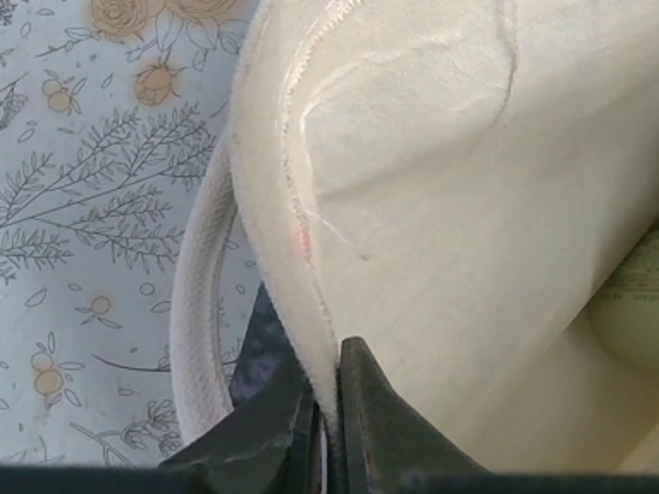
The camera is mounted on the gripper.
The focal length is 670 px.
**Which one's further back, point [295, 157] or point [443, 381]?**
point [443, 381]

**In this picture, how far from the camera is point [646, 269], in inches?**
10.4

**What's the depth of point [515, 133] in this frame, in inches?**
7.9

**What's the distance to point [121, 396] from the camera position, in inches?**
12.2

